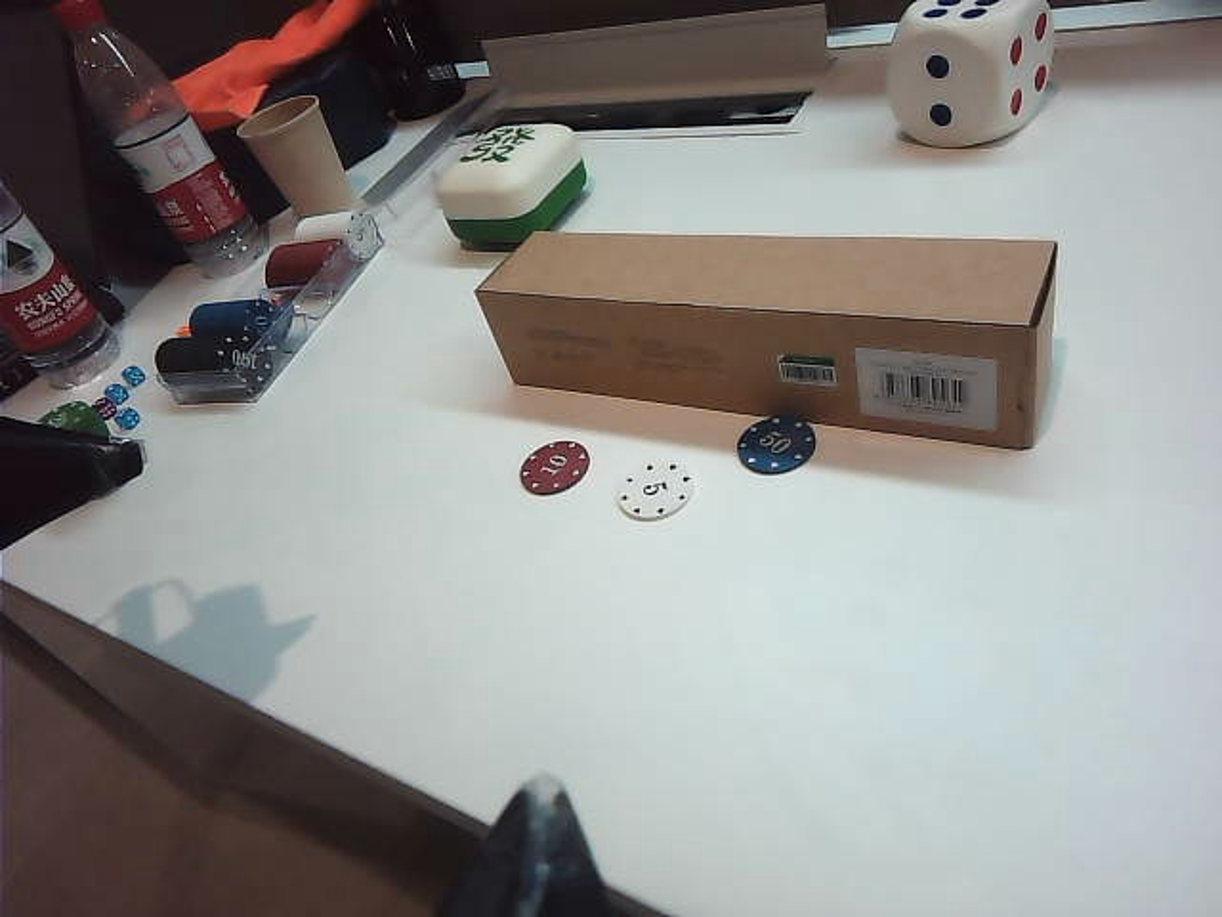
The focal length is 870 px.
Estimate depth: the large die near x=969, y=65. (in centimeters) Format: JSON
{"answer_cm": 54.3}

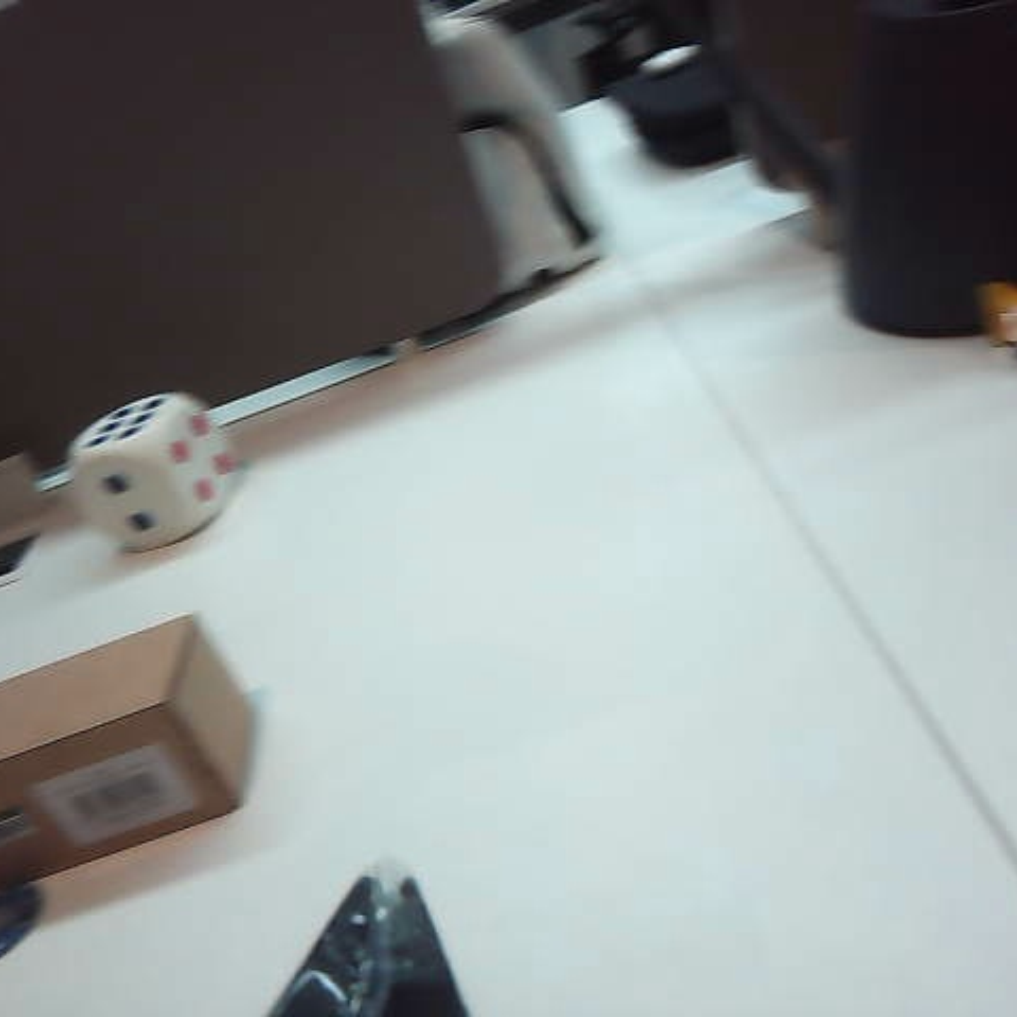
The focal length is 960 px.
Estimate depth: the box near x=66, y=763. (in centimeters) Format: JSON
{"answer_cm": 40.7}

